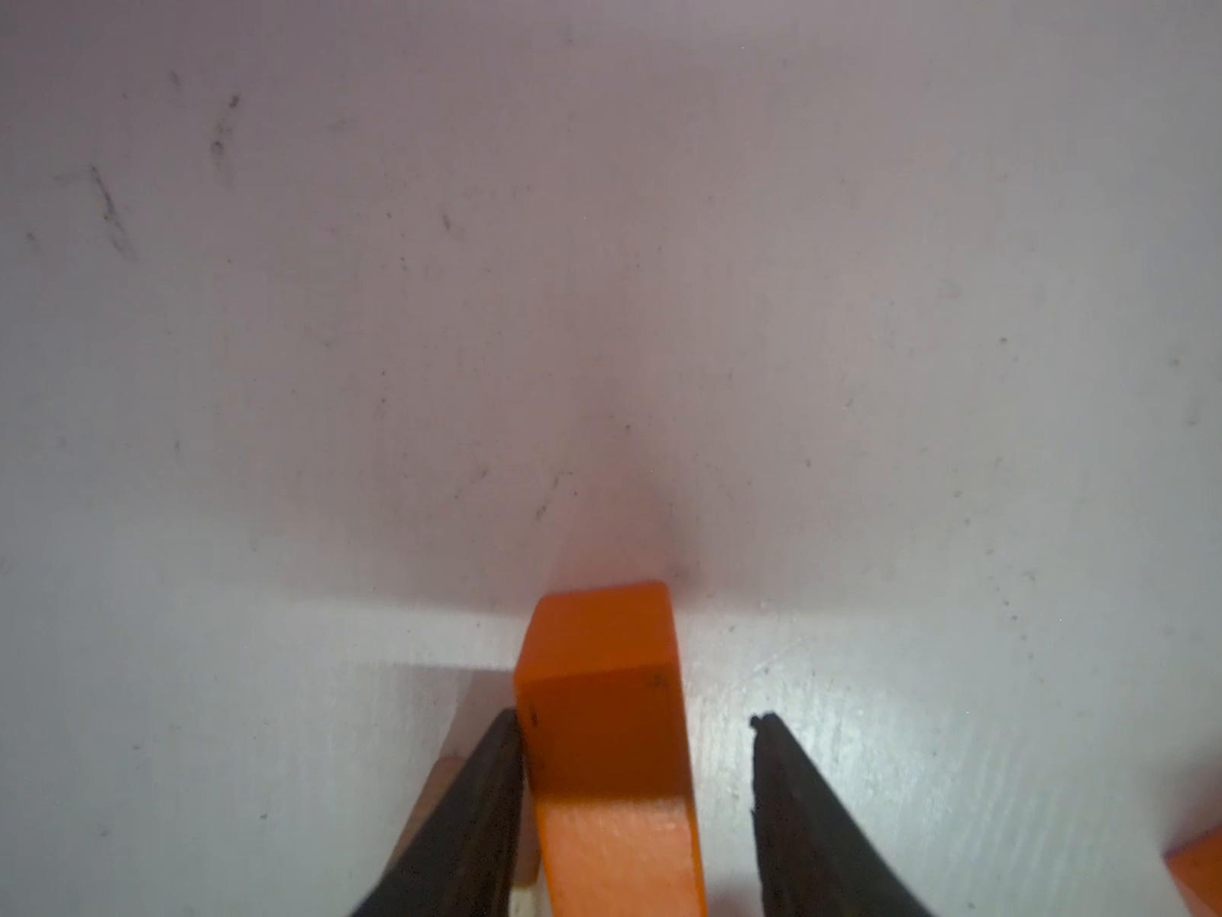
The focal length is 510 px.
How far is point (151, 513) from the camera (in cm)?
11.2
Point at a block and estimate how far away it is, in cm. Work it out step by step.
Pixel: (600, 695)
Edges: (528, 767), (688, 748)
Apparent size = √((688 − 528)² + (767 − 748)²) = 161 px
True size ≈ 2.7 cm
Depth = focal length × true size ÷ apparent size = 510 × 2.7 ÷ 161 = 8.6 cm
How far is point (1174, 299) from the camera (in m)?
0.104
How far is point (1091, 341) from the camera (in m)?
0.105
